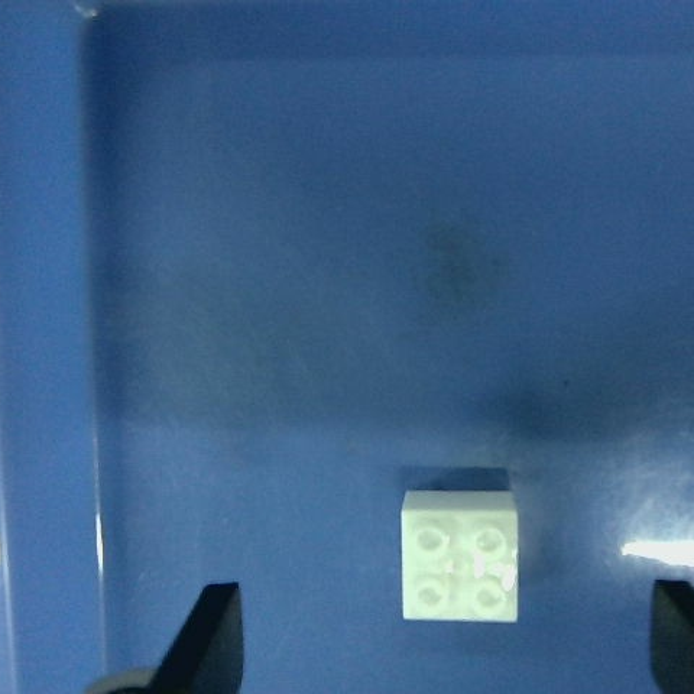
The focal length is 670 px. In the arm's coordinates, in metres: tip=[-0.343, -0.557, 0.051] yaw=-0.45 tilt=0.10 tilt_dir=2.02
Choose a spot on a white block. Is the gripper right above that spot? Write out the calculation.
White block: at (459, 534)
Spot straight below the gripper: (451, 533)
Gap right in the image ≈ 0.003 m
Gap up in the image ≈ -0.001 m
Image right, in the arm's axes = (cos(yaw), sin(yaw)) = (cos(-0.45), sin(-0.45)) = (0.900, -0.435)
Image up, in the arm's axes = (-sin(yaw), cos(yaw)) = (0.435, 0.900)
Move = gap right × image right + gap up × image up = 0.003 × (0.900, -0.435) + (-0.001) × (0.435, 0.900) = (0.002, -0.002) m
Goal = tip + move = (-0.343, -0.557) + (0.002, -0.002) = (-0.341, -0.559) m
Length of the move = √(0.002² + (-0.002)²) = 0.003 m
Lined up (within 0.02 m)? 0.003 < 0.02, so yes
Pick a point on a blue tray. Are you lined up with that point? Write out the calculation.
Blue tray: at (298, 263)
Spot straight below the gripper: (451, 533)
Gap right in the image ≈ -0.048 m
Gap up in the image ≈ 0.083 m
Image right, in the arm's axes = (cos(yaw), sin(yaw)) = (cos(-0.45), sin(-0.45)) = (0.900, -0.435)
Image up, in the arm's axes = (-sin(yaw), cos(yaw)) = (0.435, 0.900)
Move = gap right × image right + gap up × image up = -0.048 × (0.900, -0.435) + 0.083 × (0.435, 0.900) = (-0.007, 0.096) m
Goal = tip + move = (-0.343, -0.557) + (-0.007, 0.096) = (-0.350, -0.461) m
Length of the move = √((-0.007)² + 0.096²) = 0.096 m
Lined up (within 0.02 m)? 0.096 ≥ 0.02, so no
